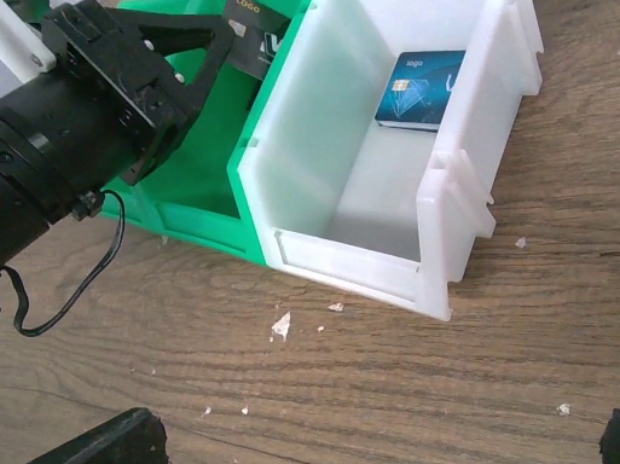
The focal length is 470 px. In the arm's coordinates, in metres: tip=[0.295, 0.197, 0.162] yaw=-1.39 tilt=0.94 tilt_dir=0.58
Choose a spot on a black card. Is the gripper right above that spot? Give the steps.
Black card: pixel (259, 27)
Going straight down, the gripper lands at: (535, 455)
Offset right in the picture ≈ -0.123 m
Offset up in the picture ≈ 0.254 m
Picture right, in the arm's axes = (cos(yaw), sin(yaw)) = (cos(-1.39), sin(-1.39)) = (0.180, -0.984)
Picture up, in the arm's axes = (-sin(yaw), cos(yaw)) = (0.984, 0.180)
Move = offset right · picture right + offset up · picture up = -0.123 · (0.180, -0.984) + 0.254 · (0.984, 0.180) = (0.228, 0.167) m
Goal = tip + move = (0.295, 0.197) + (0.228, 0.167) = (0.523, 0.364) m
Length of the move = √(0.228² + 0.167²) = 0.283 m
Lined up (within 0.02 m)? 0.283 ≥ 0.02, so no
